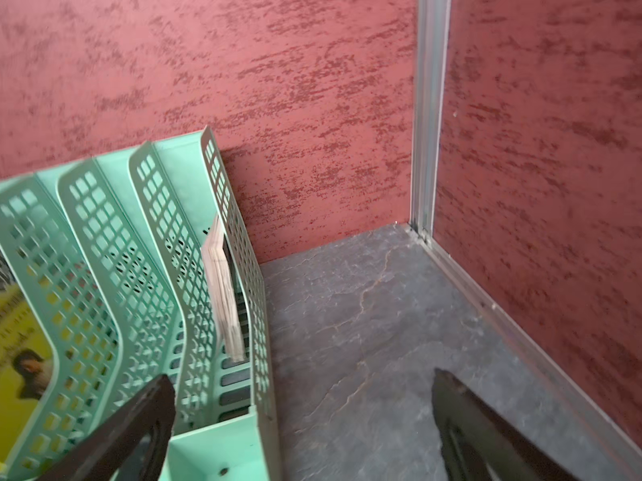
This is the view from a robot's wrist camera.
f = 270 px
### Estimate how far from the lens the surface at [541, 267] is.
36.8 centimetres

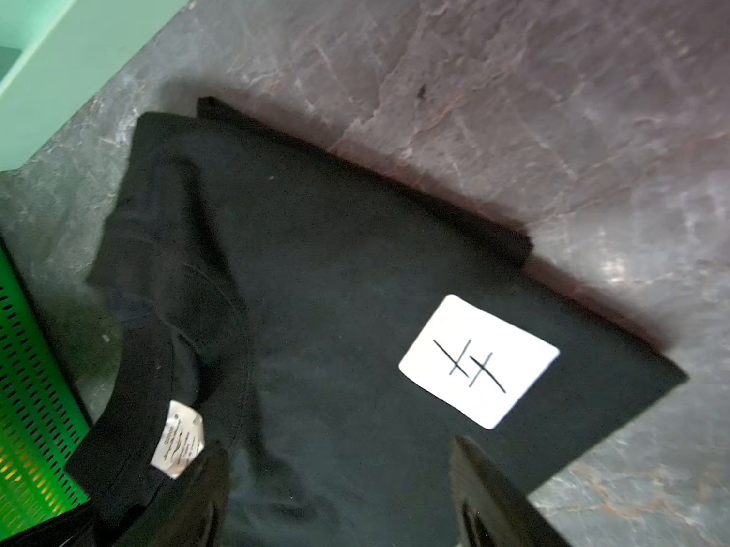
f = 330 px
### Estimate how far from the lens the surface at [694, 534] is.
17.6 centimetres

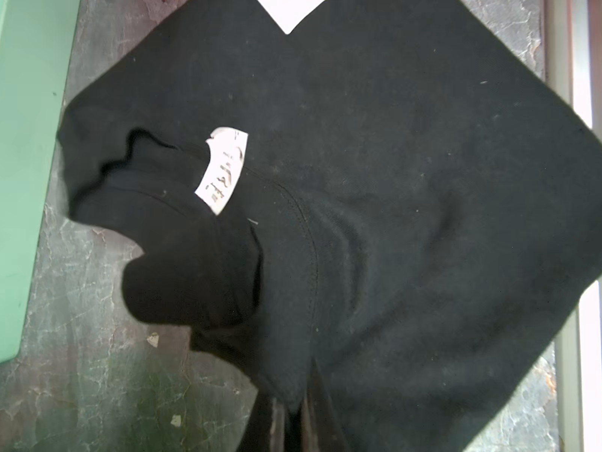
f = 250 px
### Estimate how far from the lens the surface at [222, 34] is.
16.2 centimetres

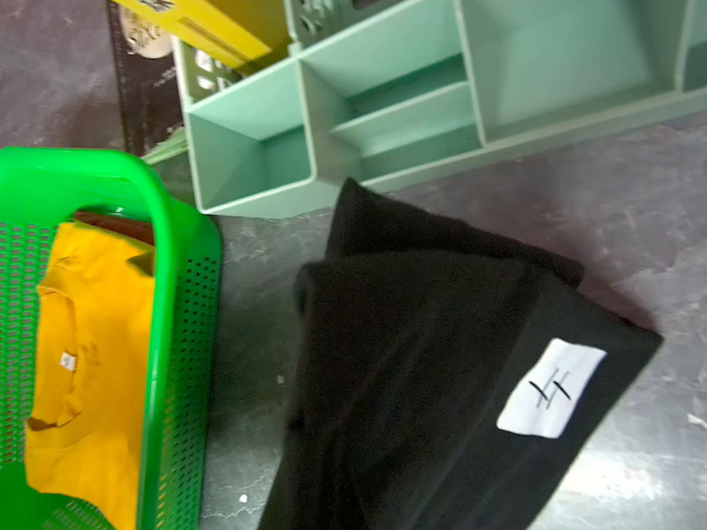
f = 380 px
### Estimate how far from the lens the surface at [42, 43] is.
42.1 centimetres

